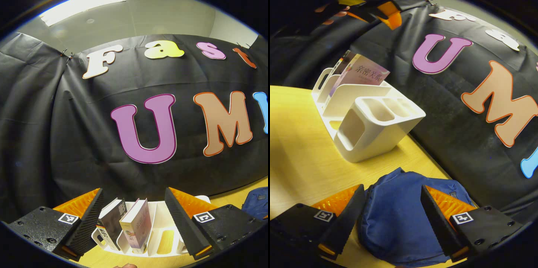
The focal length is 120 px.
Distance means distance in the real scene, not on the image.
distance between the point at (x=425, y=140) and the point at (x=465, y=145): 213 mm.
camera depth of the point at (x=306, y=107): 298 mm.
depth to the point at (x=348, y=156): 270 mm.
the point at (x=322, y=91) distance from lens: 303 mm.
